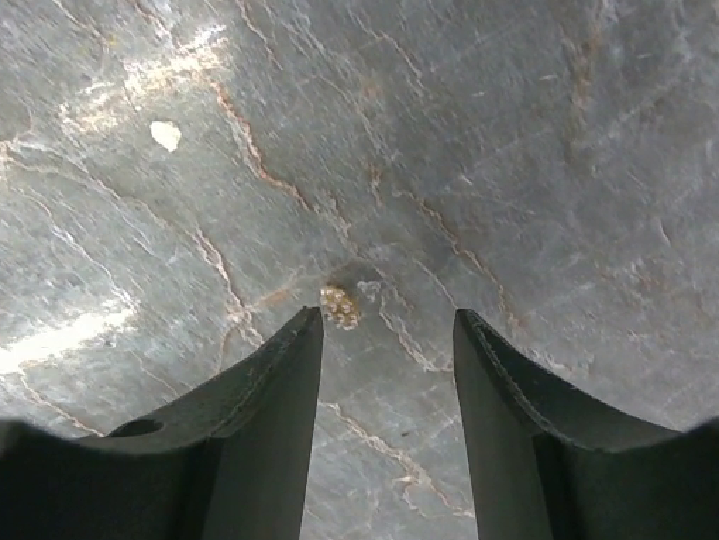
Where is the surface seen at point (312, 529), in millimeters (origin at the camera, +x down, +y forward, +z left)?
(110, 239, 20)

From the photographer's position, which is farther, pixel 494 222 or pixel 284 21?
pixel 494 222

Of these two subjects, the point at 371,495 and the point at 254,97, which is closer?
the point at 254,97

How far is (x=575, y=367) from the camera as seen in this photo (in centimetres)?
18.3

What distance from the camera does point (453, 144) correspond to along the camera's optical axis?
13.1 centimetres

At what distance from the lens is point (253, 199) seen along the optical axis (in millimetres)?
139

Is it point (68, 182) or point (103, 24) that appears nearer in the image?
point (103, 24)

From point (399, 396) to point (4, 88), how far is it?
0.455ft

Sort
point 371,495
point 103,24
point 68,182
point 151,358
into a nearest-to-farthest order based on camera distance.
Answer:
point 103,24 < point 68,182 < point 151,358 < point 371,495

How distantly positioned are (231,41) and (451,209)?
0.066 meters

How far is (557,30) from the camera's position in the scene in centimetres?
11.5

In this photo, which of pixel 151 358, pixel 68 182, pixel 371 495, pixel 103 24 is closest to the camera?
pixel 103 24

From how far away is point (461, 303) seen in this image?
0.163 m

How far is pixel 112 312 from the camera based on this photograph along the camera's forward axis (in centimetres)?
15.9

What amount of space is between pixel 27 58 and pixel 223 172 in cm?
4.5

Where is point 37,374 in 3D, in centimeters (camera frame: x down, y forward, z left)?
(3.1, 17.3, 9.7)

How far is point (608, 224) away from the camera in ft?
0.483

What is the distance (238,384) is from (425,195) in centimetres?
6.9

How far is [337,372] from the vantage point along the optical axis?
7.06 inches

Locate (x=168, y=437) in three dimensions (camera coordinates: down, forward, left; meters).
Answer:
(0.021, 0.072, 0.024)

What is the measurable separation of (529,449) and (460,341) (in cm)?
6.7

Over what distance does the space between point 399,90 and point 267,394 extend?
0.236 ft

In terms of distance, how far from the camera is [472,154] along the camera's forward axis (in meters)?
0.133
